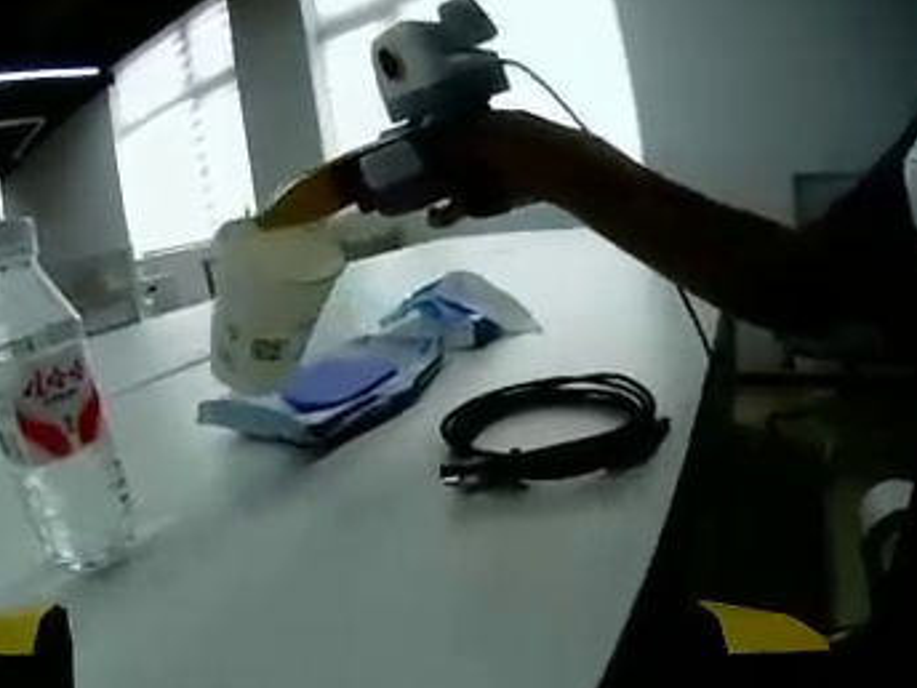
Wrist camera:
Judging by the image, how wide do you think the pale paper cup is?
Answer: approximately 6.0 cm
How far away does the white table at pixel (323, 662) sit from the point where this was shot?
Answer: approximately 17.8 cm
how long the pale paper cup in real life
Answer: approximately 8.7 cm
